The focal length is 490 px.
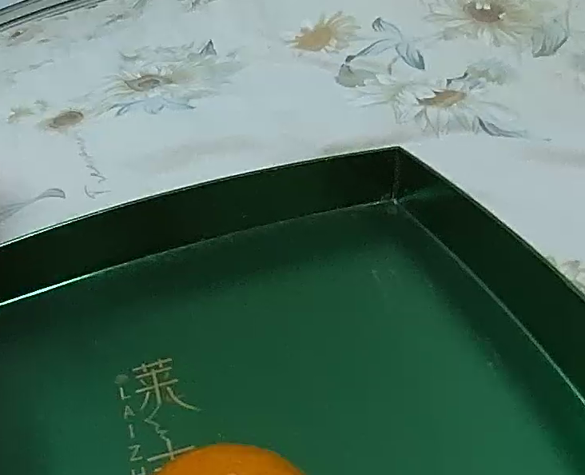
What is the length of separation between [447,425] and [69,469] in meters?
0.127

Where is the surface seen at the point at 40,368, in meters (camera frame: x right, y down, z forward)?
(-0.102, 0.049, 0.176)

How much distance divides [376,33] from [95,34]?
565 mm

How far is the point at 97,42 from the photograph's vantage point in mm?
736

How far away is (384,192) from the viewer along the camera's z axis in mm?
266

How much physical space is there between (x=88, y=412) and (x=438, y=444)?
122 millimetres

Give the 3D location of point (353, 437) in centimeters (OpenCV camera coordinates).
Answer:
(2.0, 6.1, 14.5)

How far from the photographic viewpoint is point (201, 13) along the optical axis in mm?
701

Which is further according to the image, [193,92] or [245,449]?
[193,92]

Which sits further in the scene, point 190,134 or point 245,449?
point 190,134

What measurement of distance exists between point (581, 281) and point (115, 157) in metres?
0.292

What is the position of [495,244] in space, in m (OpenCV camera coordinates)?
(0.085, -0.001, 0.196)

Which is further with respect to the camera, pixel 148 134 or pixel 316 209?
pixel 148 134

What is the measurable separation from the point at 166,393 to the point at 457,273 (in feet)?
0.445

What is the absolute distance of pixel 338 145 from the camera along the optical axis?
31.4 centimetres

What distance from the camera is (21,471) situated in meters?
0.135

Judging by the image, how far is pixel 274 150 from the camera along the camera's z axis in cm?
31.0

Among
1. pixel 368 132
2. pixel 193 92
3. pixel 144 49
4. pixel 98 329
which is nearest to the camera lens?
pixel 98 329

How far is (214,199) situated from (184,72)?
30.7cm

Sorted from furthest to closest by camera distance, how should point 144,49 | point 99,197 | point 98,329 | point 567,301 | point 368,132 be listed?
point 144,49, point 368,132, point 99,197, point 98,329, point 567,301

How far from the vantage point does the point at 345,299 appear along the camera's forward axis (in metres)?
0.202

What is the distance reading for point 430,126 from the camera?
33.0cm

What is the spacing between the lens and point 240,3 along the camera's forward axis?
2.117 feet
